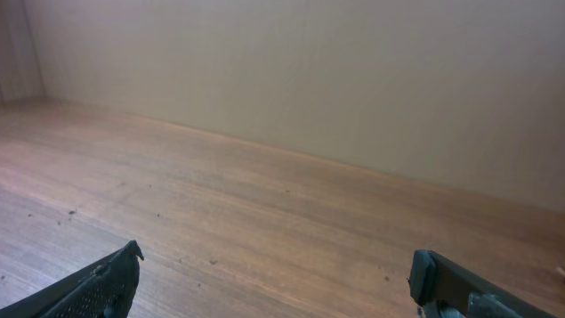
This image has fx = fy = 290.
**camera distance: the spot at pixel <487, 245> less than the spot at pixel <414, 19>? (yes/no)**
yes

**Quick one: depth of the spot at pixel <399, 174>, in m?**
roughly 0.602 m

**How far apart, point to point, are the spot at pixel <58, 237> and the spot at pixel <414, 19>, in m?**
roughly 0.625 m

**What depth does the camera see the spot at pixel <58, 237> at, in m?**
roughly 0.352 m

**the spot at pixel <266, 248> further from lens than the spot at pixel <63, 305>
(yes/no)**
yes

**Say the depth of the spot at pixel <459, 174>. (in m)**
roughly 0.561 m

